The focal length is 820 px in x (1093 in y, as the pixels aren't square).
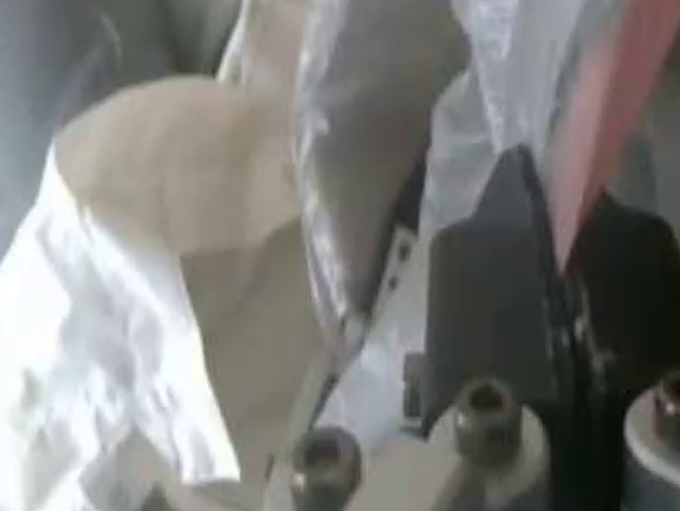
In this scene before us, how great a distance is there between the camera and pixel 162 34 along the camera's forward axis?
72.1 centimetres

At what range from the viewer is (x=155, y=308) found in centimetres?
33.7

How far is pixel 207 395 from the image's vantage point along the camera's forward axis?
32.9cm

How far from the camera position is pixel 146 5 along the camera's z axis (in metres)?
0.711

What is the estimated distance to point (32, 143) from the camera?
2.256 feet

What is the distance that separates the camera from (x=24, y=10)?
2.177 ft
